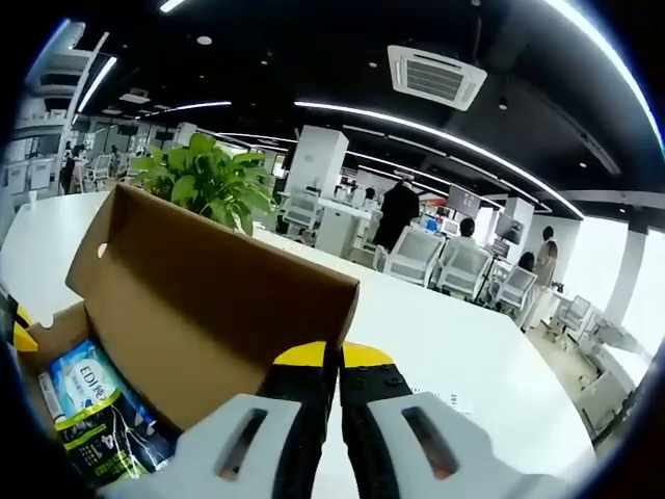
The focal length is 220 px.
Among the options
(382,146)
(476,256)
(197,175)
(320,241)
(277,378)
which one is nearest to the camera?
(277,378)

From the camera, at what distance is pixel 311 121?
4.963m

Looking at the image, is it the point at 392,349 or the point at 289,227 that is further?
the point at 289,227

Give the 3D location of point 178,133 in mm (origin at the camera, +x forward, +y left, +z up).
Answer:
(4561, 4547, 3275)

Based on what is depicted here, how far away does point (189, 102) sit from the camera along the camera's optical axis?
3726 mm

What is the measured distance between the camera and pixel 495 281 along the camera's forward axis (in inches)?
92.93

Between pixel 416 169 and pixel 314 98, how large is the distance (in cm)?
311.7

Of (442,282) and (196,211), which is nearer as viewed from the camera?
(196,211)

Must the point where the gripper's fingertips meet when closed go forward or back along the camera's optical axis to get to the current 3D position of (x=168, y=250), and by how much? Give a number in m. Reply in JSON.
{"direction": "forward", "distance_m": 0.035}

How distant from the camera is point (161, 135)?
4.264 metres

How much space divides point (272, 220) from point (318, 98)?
2.405 meters

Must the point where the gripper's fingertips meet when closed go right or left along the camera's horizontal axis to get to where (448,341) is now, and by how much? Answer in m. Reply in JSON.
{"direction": "right", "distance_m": 0.287}

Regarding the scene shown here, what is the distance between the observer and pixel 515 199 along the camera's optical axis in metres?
3.991

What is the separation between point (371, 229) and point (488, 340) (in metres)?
2.455

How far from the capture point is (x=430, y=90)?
1806 millimetres

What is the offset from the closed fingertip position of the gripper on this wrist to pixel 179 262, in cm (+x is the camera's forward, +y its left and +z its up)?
(3.3, 15.0, 4.0)

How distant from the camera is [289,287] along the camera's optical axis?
14.2cm

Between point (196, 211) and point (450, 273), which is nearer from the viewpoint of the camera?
point (196, 211)

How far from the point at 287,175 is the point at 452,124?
407.0 cm

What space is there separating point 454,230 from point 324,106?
3147 mm

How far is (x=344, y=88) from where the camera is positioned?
2.747 meters

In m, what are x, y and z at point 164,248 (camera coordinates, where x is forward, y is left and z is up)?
(0.164, 0.162, -0.003)

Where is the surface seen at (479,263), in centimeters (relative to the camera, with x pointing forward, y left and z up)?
(202.7, -160.5, -19.7)

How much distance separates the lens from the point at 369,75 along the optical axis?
2.174m

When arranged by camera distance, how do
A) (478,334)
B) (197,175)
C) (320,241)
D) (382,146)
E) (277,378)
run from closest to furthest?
(277,378) < (197,175) < (478,334) < (320,241) < (382,146)

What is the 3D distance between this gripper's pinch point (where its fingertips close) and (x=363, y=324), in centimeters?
37.9

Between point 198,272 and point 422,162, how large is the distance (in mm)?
5810
